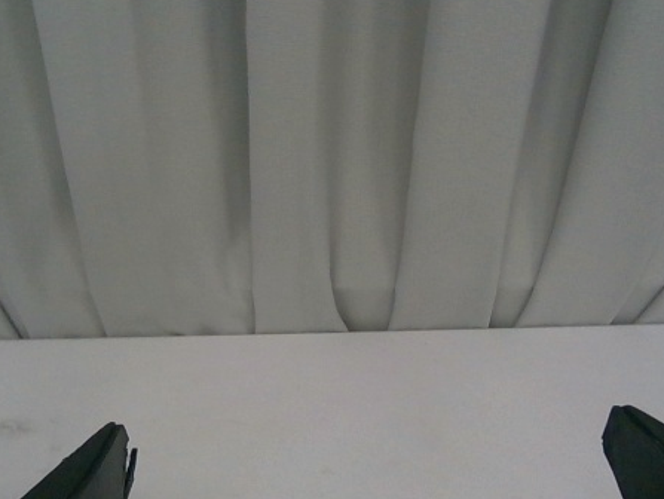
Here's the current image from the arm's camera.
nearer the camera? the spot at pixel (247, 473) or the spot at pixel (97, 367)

the spot at pixel (247, 473)

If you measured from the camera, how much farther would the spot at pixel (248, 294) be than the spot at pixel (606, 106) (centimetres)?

roughly 9.2 centimeters

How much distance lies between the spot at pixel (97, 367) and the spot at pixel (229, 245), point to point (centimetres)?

roughly 17.0 centimeters

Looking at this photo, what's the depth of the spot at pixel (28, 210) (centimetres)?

roughly 48.0 centimeters

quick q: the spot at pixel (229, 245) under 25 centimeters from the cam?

no

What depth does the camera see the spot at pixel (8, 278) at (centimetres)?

roughly 51.3 centimeters

